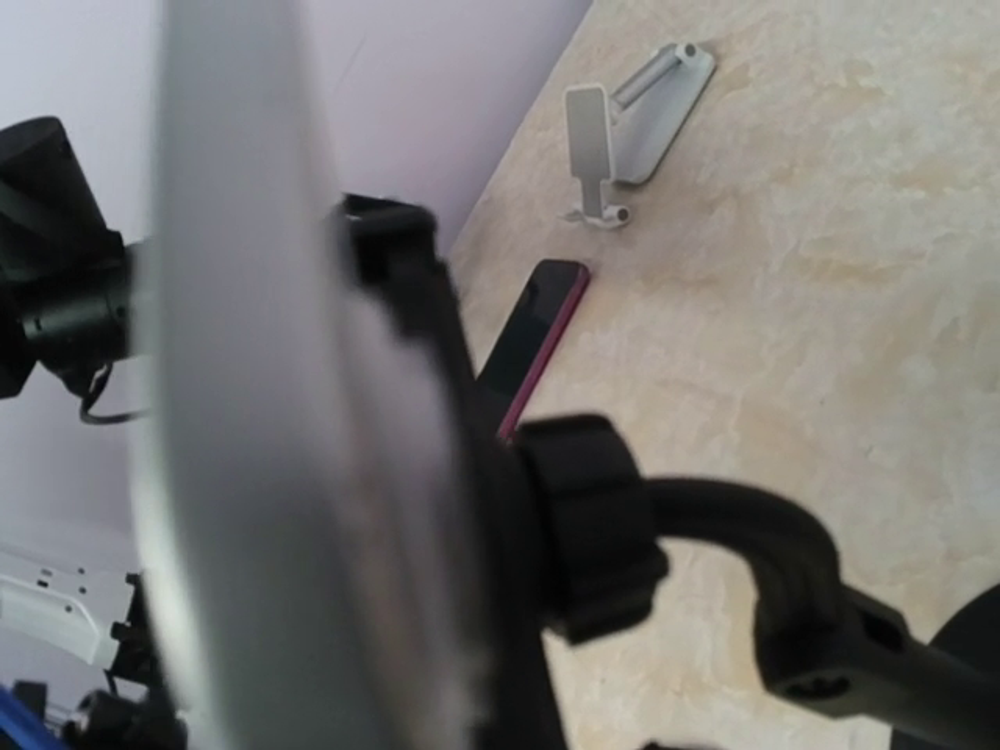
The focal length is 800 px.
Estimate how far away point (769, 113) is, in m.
0.46
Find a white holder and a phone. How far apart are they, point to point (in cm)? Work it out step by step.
White holder: at (653, 117), depth ≈ 55.1 cm
Phone: at (533, 332), depth ≈ 55.0 cm
Difference across the image ≈ 17.8 cm
Depth difference = 55.1 - 55.0 = 0.1 cm
Straight-line distance = √(difference across the image² + depth difference²) = √(17.8² + 0.1²) = 17.8 cm
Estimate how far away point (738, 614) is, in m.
0.31
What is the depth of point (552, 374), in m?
0.52
